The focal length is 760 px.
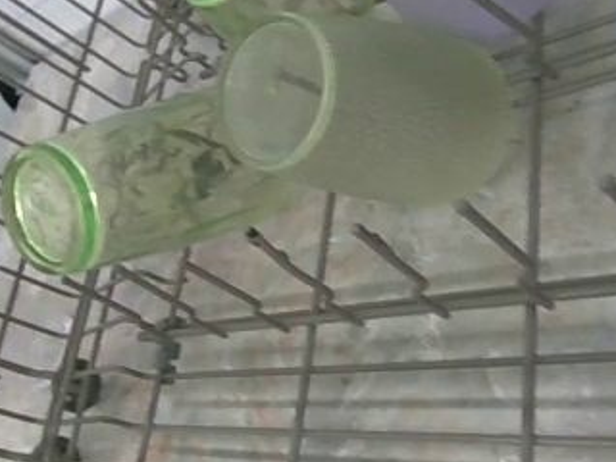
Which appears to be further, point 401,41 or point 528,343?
point 528,343

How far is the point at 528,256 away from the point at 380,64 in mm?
118

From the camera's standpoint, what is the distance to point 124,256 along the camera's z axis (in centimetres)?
33.9

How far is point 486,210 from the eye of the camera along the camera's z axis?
14.38 inches

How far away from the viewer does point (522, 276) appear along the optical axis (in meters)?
0.33

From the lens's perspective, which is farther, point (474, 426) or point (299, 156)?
point (474, 426)

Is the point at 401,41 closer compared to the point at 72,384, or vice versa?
the point at 401,41

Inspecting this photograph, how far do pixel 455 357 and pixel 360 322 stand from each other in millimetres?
47

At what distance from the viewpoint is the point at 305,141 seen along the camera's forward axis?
0.863ft

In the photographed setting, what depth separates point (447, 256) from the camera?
36.8cm

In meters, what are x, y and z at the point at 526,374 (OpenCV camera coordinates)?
(0.085, 0.056, 0.305)

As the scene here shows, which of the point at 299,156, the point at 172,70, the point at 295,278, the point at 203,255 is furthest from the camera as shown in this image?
the point at 172,70

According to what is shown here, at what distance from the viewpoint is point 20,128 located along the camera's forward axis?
0.81 meters

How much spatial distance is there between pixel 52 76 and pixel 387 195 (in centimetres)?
61.2

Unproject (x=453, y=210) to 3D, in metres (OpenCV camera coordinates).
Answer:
(0.071, -0.010, 0.378)

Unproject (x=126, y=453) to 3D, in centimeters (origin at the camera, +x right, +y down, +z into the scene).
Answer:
(-11.4, 13.9, 46.3)

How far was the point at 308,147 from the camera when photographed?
26.2cm

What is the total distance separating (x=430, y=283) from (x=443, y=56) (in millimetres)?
115

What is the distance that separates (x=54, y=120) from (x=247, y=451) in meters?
0.48

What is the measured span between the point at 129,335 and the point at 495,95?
300 mm

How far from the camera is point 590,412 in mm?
297

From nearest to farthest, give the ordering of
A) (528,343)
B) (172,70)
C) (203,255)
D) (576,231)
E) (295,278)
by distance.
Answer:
(528,343)
(576,231)
(295,278)
(203,255)
(172,70)

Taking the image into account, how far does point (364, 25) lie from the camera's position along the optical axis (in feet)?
0.93
